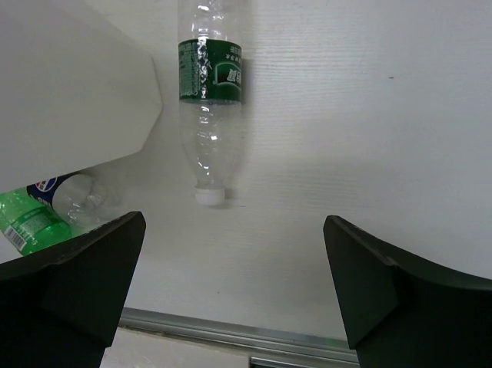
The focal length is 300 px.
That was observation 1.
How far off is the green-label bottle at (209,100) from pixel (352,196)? 18.2 centimetres
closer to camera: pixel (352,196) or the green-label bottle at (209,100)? the green-label bottle at (209,100)
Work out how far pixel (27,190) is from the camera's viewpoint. 36.2 centimetres
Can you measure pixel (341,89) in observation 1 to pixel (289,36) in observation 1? 7.9 centimetres
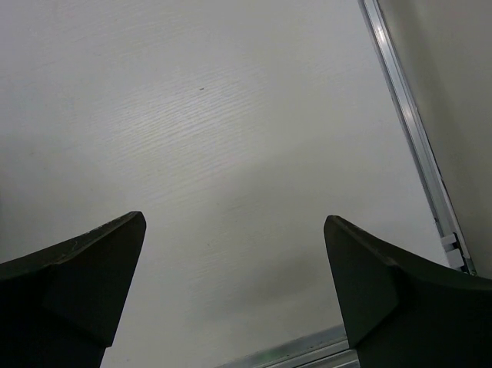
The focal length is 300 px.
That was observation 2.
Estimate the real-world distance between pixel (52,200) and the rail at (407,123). 41.9 centimetres
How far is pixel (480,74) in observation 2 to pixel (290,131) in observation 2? 18.3 centimetres
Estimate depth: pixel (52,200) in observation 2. 33.4 centimetres
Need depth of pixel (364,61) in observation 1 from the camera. 30.5 centimetres
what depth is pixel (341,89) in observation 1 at 31.4 centimetres
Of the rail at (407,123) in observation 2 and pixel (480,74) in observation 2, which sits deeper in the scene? the rail at (407,123) in observation 2
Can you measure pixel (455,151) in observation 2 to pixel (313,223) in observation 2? 18.0 centimetres
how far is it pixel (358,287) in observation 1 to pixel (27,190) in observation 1 40.1 centimetres
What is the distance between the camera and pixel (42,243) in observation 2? 33.5 centimetres
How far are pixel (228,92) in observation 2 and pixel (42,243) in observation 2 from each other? 26.8 centimetres
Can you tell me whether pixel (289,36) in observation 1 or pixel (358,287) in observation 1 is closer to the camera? pixel (358,287) in observation 1
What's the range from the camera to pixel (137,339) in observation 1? 41.5 centimetres
